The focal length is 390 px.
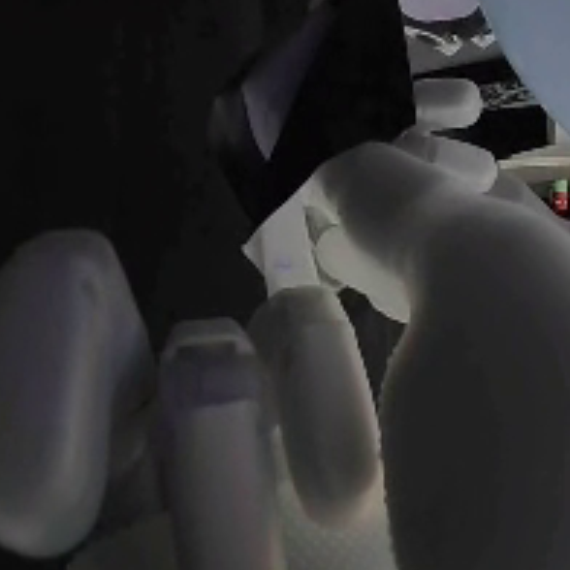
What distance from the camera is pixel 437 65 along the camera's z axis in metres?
0.49

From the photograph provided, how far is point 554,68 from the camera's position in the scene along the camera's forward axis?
0.274 ft

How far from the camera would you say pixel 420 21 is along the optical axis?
0.36 metres

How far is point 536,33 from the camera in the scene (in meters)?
0.08

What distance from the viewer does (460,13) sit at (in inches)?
13.24

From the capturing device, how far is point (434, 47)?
43.5cm
